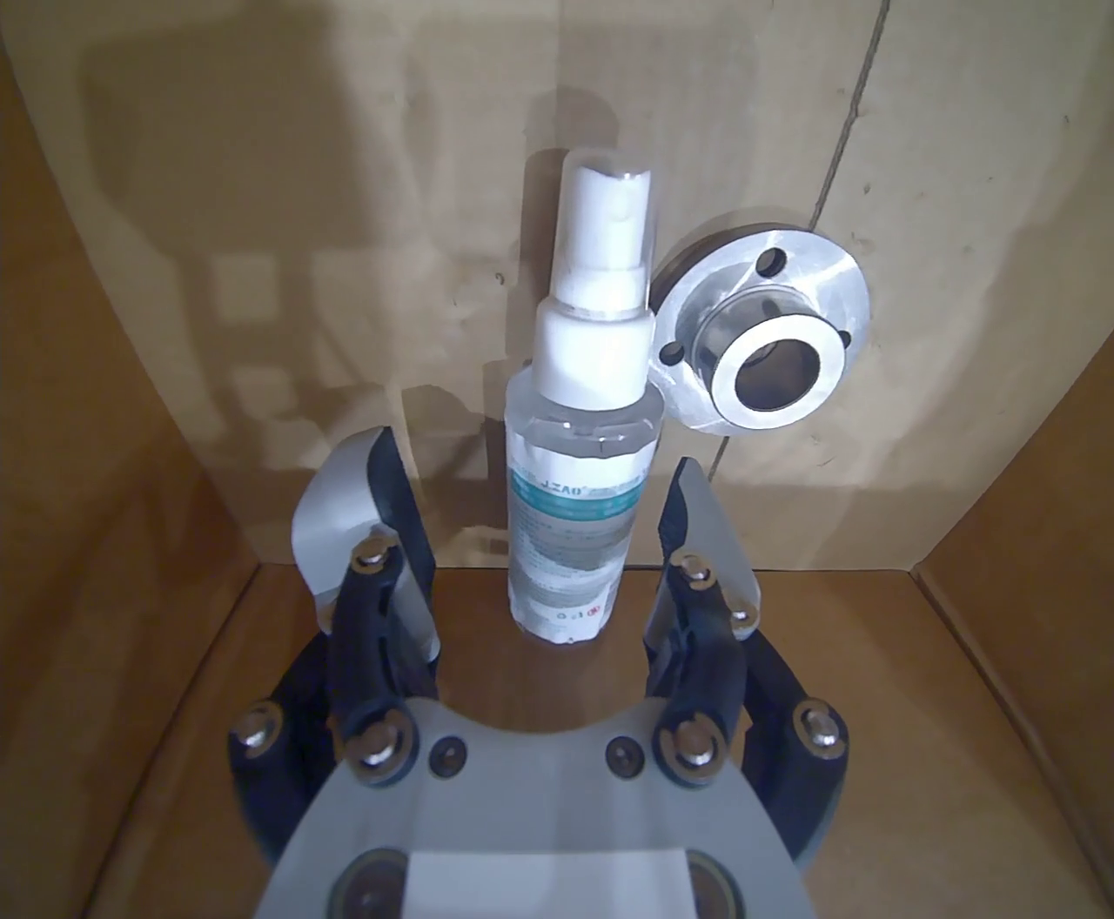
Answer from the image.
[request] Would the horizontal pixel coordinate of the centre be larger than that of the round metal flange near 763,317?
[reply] no
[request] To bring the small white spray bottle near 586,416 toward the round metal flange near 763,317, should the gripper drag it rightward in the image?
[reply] yes
